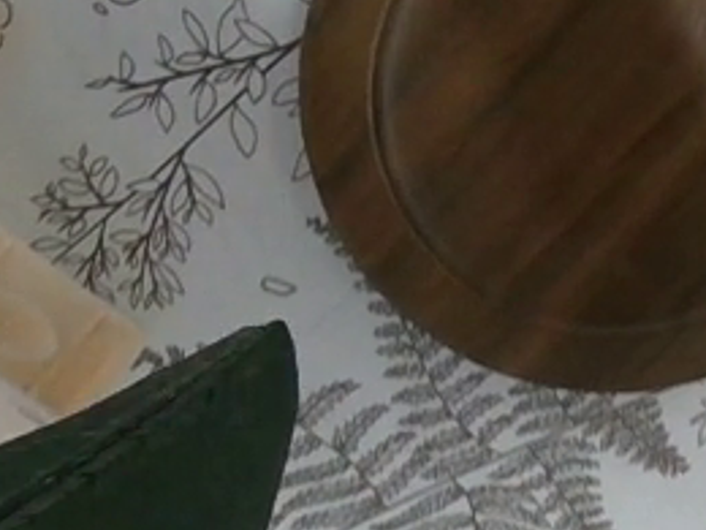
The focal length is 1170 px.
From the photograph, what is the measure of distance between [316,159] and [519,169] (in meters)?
0.028

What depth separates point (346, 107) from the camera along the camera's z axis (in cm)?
16.4

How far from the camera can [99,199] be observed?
0.180 m

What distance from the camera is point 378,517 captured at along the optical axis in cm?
19.4

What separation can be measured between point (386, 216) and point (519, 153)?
0.021 m

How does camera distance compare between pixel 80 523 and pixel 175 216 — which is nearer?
pixel 80 523

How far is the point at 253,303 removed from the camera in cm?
18.3

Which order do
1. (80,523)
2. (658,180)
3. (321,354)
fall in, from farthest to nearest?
(321,354) > (658,180) > (80,523)

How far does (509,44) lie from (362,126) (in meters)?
0.023

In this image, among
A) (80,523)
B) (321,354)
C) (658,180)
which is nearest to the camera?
(80,523)

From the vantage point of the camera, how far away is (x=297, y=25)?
16.8cm

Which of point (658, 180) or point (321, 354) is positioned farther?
point (321, 354)

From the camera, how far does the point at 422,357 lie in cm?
18.4

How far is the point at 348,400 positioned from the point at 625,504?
0.048 metres

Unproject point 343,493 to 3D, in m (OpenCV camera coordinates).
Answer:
(-0.001, 0.036, 0.193)

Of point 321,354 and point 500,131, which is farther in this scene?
point 321,354

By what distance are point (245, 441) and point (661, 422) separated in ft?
0.244

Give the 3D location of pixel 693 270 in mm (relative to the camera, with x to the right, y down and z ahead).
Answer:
(50, 1, 167)

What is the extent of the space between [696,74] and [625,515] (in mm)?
76

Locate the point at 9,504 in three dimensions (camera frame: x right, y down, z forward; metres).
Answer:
(-0.025, 0.018, 0.098)

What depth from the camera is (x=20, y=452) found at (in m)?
0.110

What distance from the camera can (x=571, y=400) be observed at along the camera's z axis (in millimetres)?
184

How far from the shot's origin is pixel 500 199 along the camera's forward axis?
16.6 centimetres
